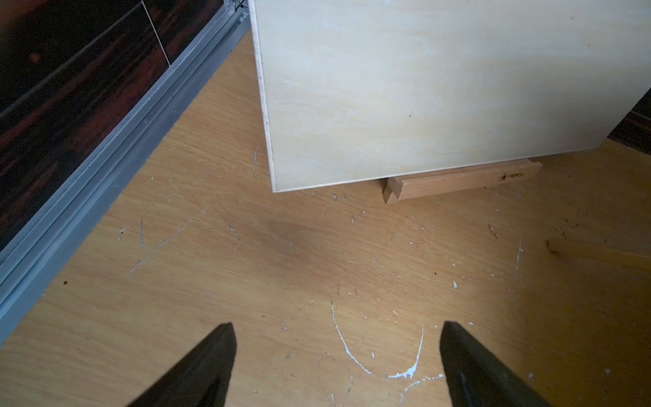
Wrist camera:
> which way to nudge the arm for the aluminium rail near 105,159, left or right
left
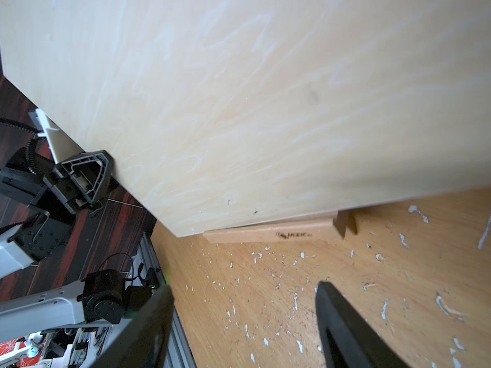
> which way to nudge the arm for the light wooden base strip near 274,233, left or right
right
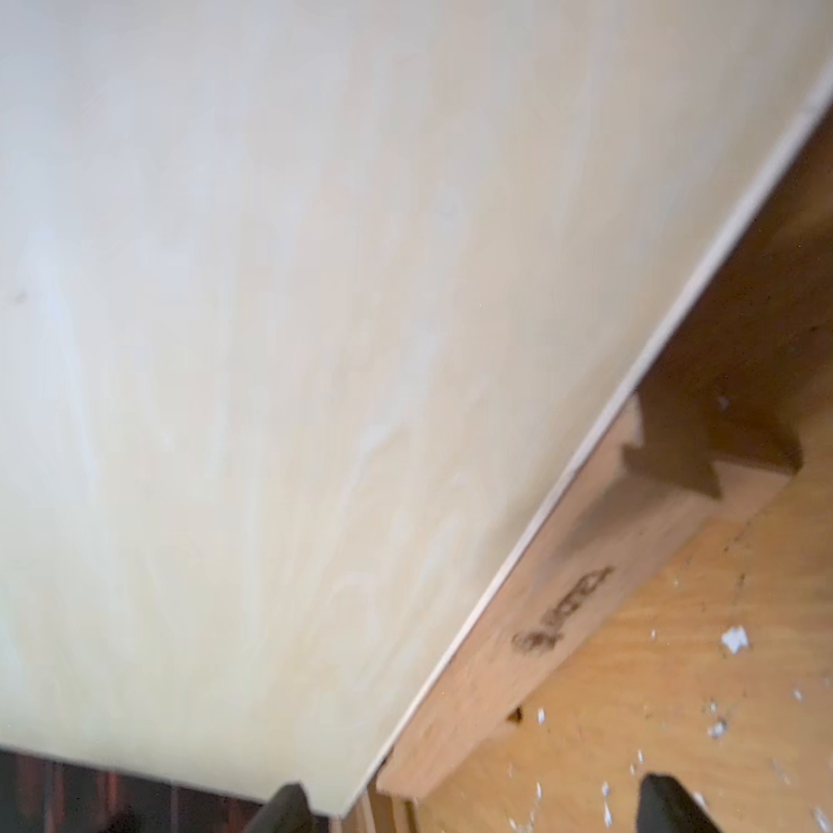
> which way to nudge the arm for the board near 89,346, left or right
left
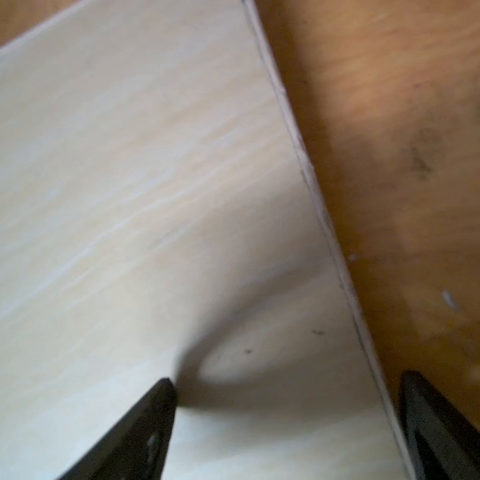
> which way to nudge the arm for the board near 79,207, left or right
left
